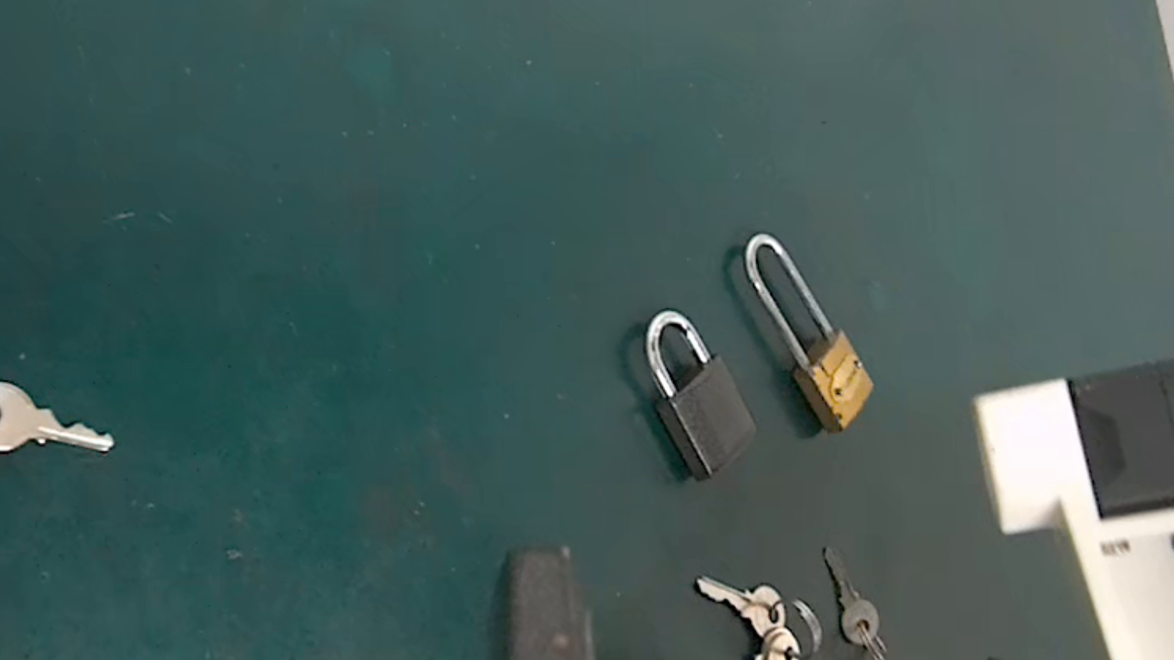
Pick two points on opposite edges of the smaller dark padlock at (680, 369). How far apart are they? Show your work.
Actual size ≈ 5.2 cm
Edge pixels: (652, 319), (731, 461)
Apparent size = √((731 − 652)² + (461 − 319)²) = 162 px
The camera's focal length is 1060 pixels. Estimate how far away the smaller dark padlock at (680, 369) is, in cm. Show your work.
Depth = focal length × actual size / apparent size = 1060 × 5.2 / 162 = 34.0 cm
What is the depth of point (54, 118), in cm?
24.9
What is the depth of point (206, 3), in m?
0.280
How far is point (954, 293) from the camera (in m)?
0.479
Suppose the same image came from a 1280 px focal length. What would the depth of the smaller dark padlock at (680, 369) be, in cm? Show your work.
Depth = focal length × actual size / apparent size = 1280 × 5.2 / 162 = 41.1 cm
